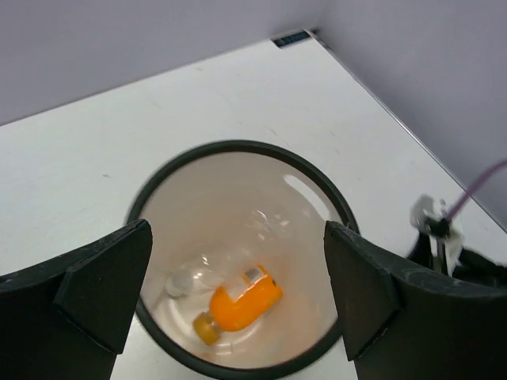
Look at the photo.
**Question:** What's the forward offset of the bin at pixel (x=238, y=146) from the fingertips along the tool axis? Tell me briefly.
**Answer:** Estimated 13.1 cm.

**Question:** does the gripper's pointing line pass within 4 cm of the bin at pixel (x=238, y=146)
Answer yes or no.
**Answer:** no

